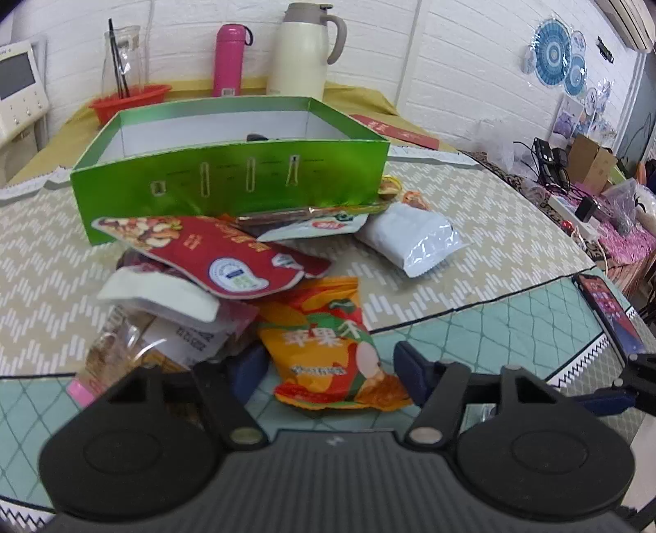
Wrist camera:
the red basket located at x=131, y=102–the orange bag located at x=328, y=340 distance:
56 cm
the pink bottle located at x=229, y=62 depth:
50 cm
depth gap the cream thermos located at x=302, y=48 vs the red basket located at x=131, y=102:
11 cm
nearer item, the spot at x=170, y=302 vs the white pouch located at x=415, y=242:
the spot at x=170, y=302
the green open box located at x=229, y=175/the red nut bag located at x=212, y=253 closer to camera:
the red nut bag
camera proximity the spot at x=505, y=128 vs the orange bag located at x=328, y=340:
the orange bag located at x=328, y=340
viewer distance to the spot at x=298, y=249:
23 cm
